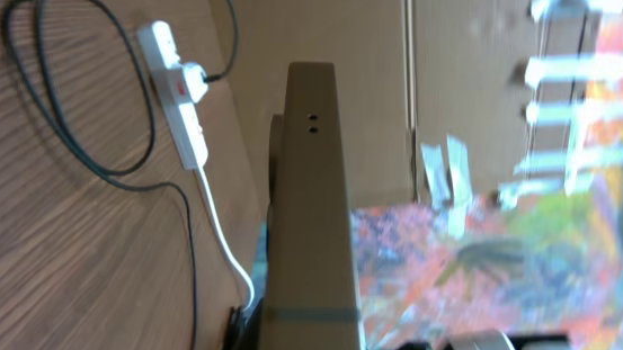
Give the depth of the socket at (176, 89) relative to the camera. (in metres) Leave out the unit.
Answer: 0.487
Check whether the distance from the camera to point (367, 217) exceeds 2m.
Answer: nope
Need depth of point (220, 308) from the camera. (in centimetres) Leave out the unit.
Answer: 61.6
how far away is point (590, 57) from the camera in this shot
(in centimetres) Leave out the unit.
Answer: 91.1
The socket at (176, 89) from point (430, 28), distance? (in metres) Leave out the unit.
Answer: 0.643
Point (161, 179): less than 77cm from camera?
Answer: yep
